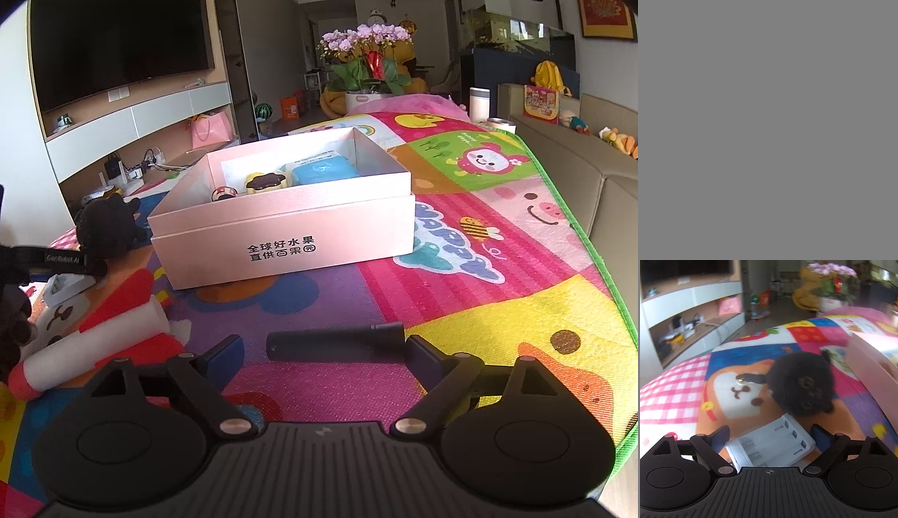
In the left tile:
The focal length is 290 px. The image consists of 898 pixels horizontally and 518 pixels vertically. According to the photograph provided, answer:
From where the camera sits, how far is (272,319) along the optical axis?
0.191 metres

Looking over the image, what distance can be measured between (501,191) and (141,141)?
81.45 inches

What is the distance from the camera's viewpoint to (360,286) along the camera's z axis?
0.681ft

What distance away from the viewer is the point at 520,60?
139.7cm

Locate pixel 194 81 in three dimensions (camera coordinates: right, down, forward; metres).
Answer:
(-0.984, -1.421, 1.800)

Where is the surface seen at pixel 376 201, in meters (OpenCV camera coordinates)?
(0.037, -0.045, 0.199)

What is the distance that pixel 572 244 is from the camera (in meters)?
0.229

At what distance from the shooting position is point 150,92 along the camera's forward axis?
142.1cm

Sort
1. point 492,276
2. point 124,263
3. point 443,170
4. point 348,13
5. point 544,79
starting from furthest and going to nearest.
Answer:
point 348,13, point 544,79, point 443,170, point 124,263, point 492,276

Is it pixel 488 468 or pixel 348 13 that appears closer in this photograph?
pixel 488 468

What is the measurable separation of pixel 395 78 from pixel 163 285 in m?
1.238

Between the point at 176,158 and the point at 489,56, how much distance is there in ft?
7.941

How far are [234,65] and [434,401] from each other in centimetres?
286.3

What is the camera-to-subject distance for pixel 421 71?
345.6 cm

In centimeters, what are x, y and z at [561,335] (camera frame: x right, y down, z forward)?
(16.0, 4.6, 14.9)

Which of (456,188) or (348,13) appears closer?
(456,188)

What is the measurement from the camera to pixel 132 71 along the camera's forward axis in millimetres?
1184

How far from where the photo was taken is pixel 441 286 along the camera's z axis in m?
0.196

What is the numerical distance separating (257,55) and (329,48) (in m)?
2.857

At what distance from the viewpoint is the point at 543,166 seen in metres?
1.159

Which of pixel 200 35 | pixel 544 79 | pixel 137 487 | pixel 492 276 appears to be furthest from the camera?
pixel 200 35

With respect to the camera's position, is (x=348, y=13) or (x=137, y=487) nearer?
(x=137, y=487)

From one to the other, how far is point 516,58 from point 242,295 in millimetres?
2436
